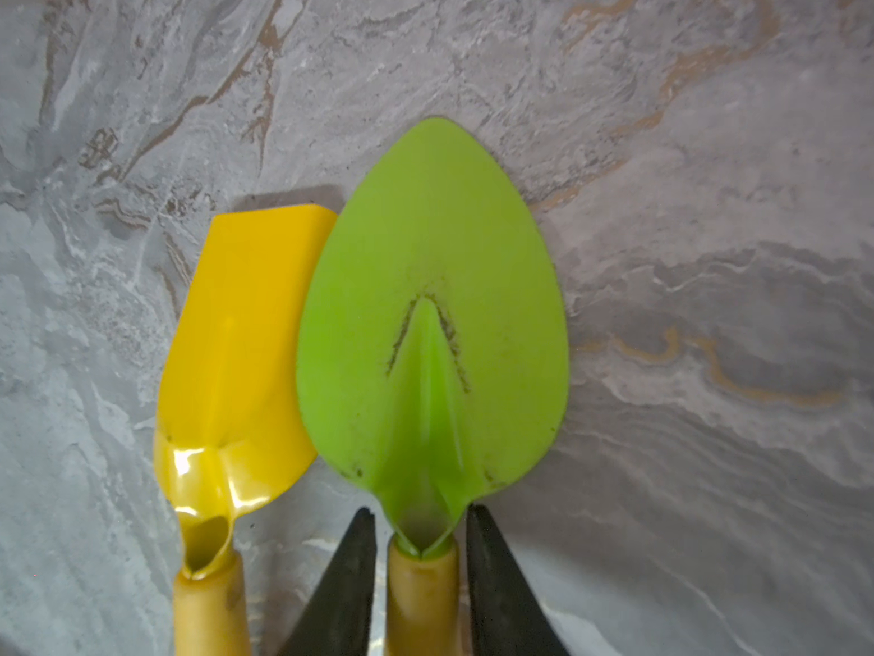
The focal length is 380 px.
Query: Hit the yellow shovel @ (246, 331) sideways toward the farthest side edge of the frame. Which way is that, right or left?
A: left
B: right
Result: B
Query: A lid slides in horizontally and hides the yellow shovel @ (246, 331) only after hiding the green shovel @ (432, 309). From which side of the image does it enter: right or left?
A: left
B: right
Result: B
